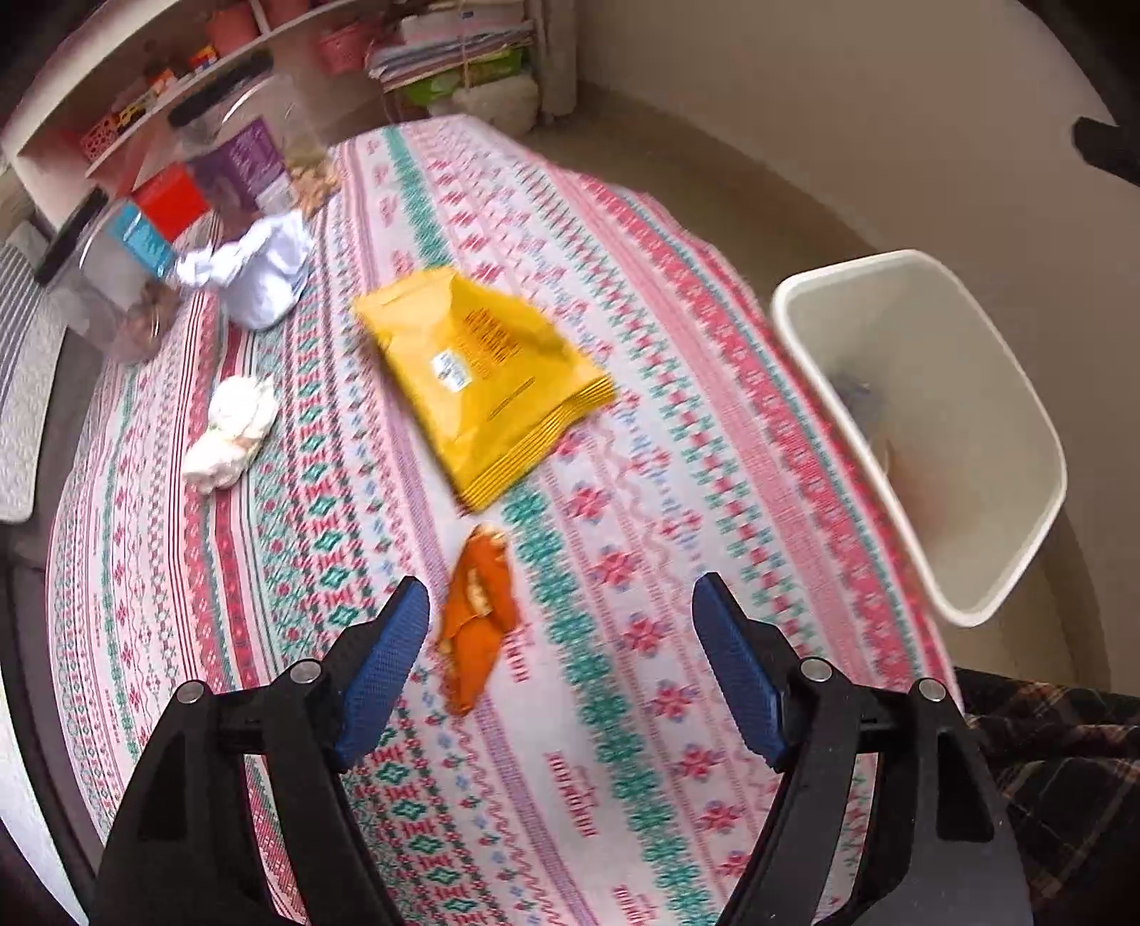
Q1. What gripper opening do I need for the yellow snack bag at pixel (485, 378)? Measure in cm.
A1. 7.3

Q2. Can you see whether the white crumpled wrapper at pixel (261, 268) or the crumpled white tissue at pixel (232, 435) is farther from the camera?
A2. white crumpled wrapper

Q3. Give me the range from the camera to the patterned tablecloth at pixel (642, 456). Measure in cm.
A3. 18.6

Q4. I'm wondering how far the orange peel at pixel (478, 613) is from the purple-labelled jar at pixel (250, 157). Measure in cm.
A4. 34.2

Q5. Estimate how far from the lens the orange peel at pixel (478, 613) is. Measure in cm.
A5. 15.5

